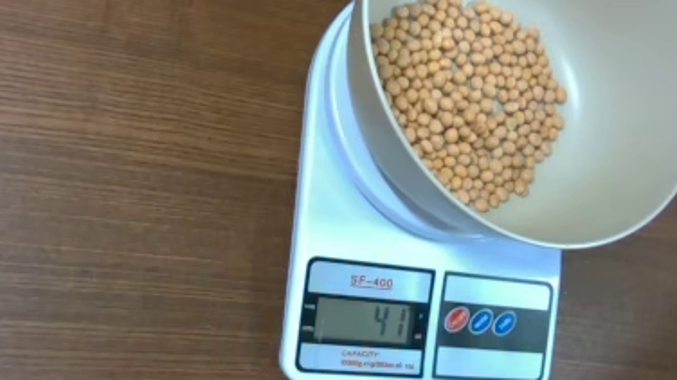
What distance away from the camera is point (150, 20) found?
0.296 metres

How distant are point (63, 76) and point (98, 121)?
1.04 inches

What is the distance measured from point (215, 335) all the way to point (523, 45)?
0.688 feet

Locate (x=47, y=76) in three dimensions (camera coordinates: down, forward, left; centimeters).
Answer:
(-5.3, 27.6, 13.7)

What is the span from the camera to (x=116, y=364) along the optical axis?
26.1 centimetres

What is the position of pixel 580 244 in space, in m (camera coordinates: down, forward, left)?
(0.021, 0.230, -0.095)

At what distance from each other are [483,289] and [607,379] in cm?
11.3

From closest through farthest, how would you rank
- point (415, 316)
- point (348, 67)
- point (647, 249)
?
point (348, 67) → point (415, 316) → point (647, 249)

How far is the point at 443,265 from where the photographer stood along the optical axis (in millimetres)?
298

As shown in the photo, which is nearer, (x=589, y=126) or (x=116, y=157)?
(x=116, y=157)

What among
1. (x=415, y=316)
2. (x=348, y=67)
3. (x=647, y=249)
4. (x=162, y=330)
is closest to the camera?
(x=348, y=67)

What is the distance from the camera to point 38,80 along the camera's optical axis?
0.274 metres

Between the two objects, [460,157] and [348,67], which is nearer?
[348,67]

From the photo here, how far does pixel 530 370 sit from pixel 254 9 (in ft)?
0.796

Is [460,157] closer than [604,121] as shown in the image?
Yes

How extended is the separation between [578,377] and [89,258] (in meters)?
0.278

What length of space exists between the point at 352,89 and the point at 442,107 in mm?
52

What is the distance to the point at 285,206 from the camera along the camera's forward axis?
11.86 inches

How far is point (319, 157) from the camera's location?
0.940 feet

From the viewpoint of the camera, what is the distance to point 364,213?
11.36 inches

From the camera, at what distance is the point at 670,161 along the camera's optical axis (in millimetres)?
263

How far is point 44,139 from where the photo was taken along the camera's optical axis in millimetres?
270

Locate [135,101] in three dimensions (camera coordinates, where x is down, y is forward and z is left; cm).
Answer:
(-4.3, 28.7, 9.9)
